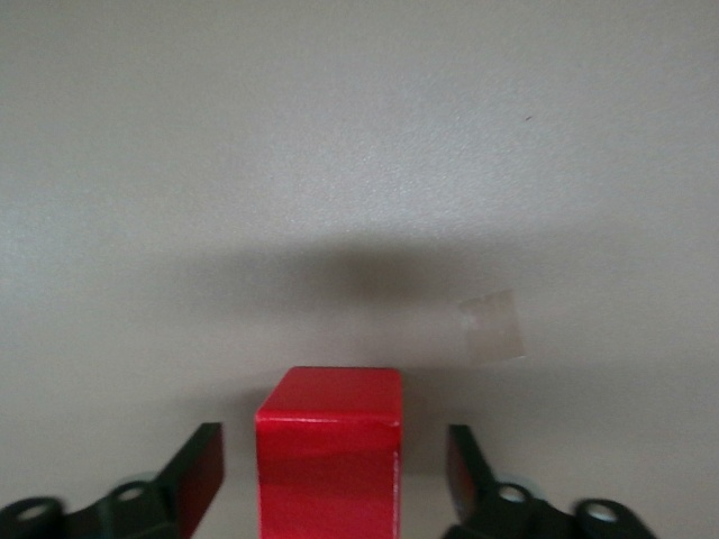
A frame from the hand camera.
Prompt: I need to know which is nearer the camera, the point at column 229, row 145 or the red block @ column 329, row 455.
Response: The red block @ column 329, row 455

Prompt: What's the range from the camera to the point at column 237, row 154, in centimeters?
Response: 18.8 cm

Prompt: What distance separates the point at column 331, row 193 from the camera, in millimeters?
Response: 187 mm

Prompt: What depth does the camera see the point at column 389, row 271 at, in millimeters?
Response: 189 mm

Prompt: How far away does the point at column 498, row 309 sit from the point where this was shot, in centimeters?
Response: 18.8 cm

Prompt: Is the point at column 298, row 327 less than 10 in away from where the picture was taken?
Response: Yep

